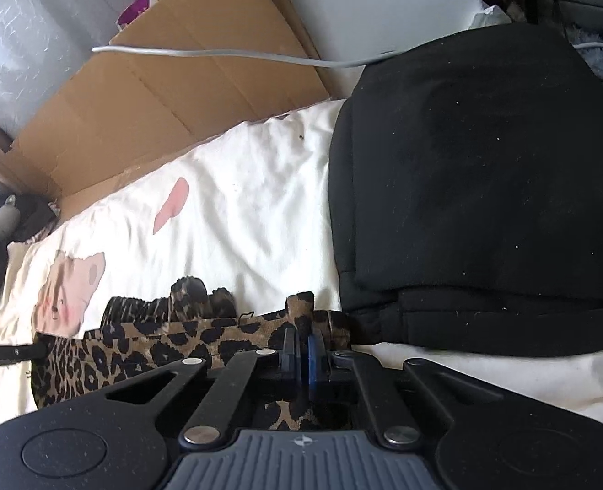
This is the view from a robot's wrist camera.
I need to know if pixel (507, 430) is closer than 20 mm to the camera.
1) Yes
2) No
2
between pixel (107, 89) and pixel (463, 256) which is further from camera
1) pixel (463, 256)
2) pixel (107, 89)
2
Where along the depth axis is pixel (199, 310), counting from the camera?
1) 210 mm
2) 421 mm
3) 842 mm
4) 1686 mm
1
i need the depth for pixel (323, 384)
1) 87 mm
2) 17 mm
3) 51 mm
4) 30 mm
1
